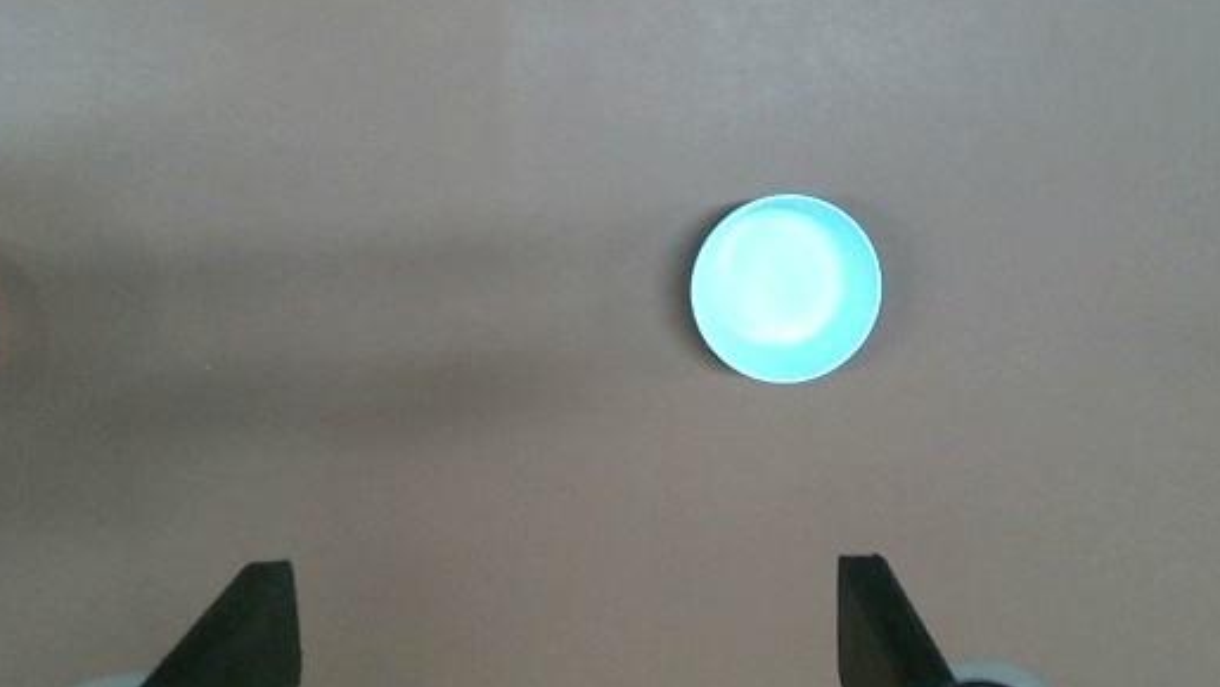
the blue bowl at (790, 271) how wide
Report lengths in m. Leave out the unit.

0.120

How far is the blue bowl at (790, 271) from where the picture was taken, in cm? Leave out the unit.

61.3

